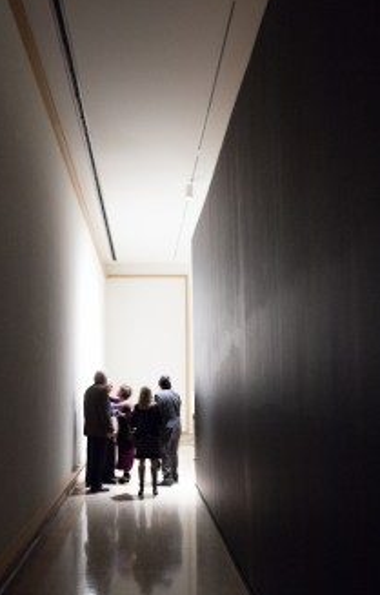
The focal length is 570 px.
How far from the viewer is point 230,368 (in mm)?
4361

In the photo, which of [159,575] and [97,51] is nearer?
[159,575]

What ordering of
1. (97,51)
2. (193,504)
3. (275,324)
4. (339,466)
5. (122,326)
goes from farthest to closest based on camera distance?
(122,326) → (193,504) → (97,51) → (275,324) → (339,466)

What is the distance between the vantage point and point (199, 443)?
691 centimetres

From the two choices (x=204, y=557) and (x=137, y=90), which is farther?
(x=137, y=90)

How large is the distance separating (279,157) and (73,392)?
17.7 feet

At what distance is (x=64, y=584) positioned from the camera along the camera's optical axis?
359 cm

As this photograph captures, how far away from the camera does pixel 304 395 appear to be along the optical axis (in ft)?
7.63

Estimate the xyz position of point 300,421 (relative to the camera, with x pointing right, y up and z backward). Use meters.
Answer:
(0.45, -0.51, -2.37)

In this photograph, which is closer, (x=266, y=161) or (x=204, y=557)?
(x=266, y=161)

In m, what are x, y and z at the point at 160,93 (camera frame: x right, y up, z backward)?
(-0.31, 2.01, -5.98)

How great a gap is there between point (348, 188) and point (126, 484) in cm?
664

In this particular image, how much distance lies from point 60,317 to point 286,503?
441cm

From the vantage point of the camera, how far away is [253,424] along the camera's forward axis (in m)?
3.40

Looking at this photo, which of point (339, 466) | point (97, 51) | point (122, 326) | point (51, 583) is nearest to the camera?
point (339, 466)

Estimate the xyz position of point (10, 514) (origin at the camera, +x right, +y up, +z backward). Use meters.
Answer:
(-1.26, -1.52, -3.81)

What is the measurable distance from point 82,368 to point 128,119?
12.6 feet

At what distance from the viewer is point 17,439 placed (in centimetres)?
415

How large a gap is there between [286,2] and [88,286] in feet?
24.6

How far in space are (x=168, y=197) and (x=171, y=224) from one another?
1441 millimetres

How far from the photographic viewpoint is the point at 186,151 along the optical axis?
742 centimetres

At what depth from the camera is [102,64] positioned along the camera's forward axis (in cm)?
539

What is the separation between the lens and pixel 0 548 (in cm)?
349
